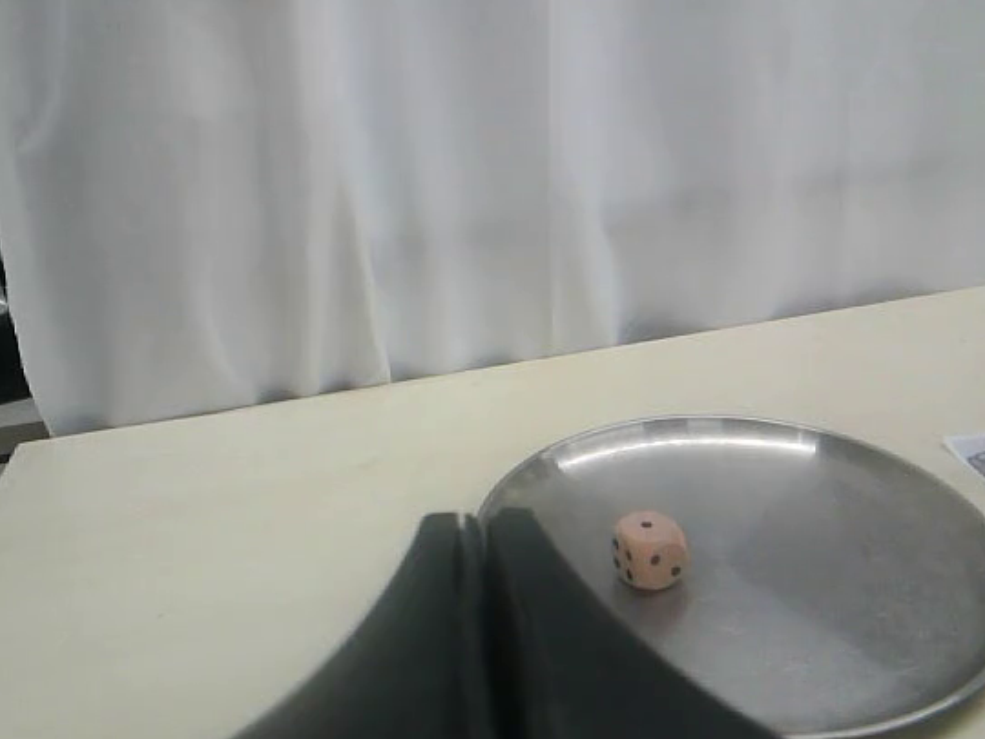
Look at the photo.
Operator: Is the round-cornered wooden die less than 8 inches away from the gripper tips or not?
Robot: no
